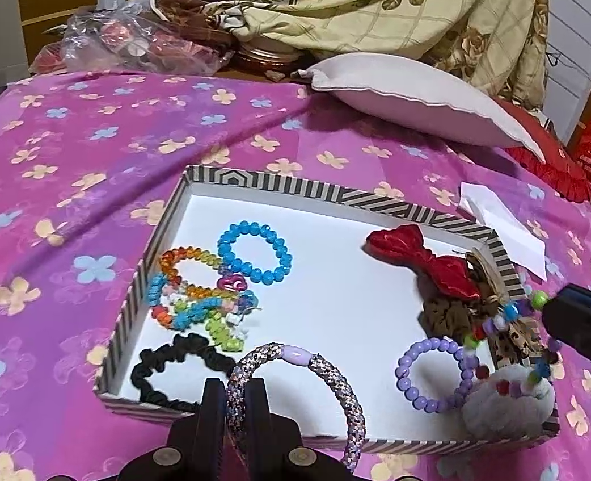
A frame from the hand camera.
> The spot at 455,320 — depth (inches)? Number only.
10.2
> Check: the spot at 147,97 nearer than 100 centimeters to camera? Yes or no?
yes
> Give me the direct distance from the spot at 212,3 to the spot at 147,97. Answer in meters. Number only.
0.438
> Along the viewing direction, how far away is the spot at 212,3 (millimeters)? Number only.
741
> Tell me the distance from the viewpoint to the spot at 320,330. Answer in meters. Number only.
0.253
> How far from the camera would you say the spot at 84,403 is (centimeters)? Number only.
17.5
